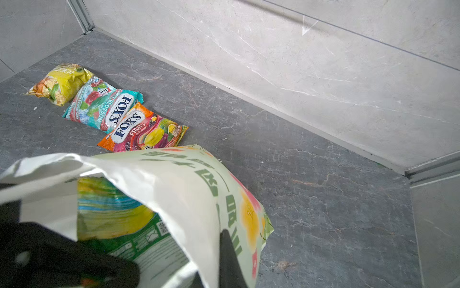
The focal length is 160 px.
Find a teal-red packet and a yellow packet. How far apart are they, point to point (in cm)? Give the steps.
Teal-red packet: pixel (101, 104), depth ~ 39.6 cm
Yellow packet: pixel (60, 86), depth ~ 38.9 cm
Difference across the image ~ 10.3 cm
Depth difference = 39.6 - 38.9 = 0.7 cm
Distance = sqrt(difference across the image**2 + depth difference**2) = sqrt(10.3**2 + 0.7**2) = 10.3 cm
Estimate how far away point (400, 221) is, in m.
0.372
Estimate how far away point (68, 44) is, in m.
0.540
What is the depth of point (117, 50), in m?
0.548
